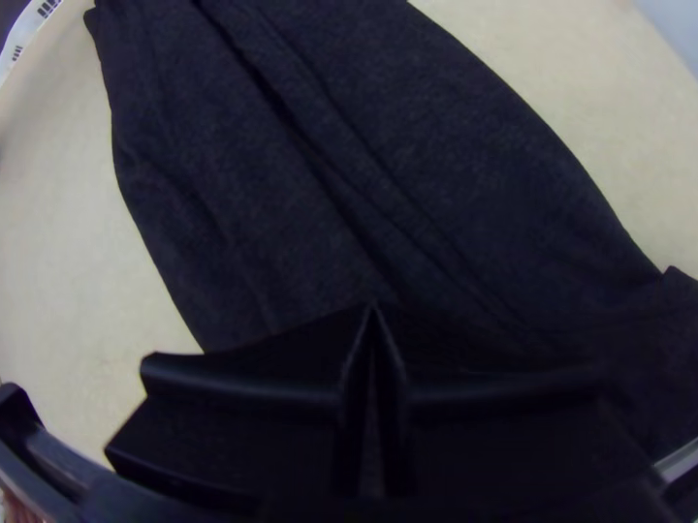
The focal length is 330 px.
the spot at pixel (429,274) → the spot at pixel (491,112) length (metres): 0.08
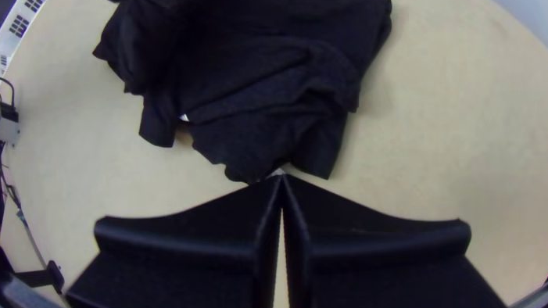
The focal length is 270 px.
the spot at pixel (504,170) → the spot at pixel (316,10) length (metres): 0.27
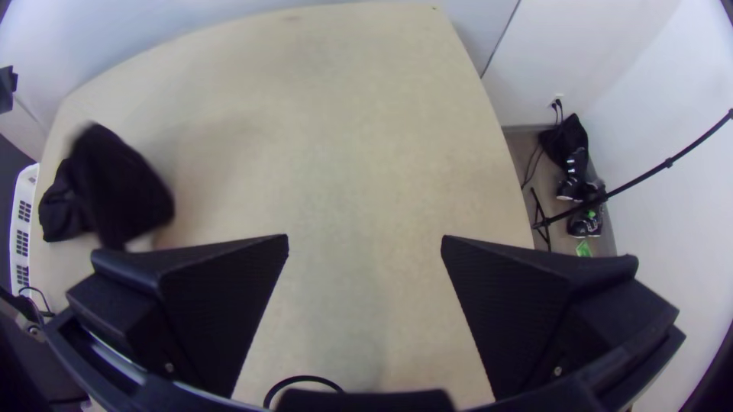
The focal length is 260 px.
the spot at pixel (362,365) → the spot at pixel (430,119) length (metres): 0.32
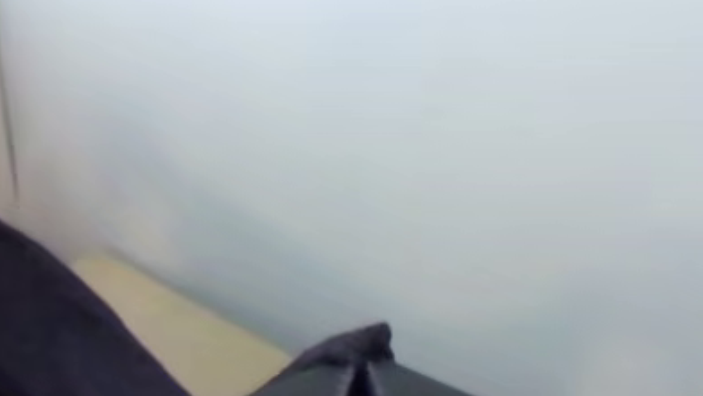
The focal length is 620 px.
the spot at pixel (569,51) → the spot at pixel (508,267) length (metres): 0.26
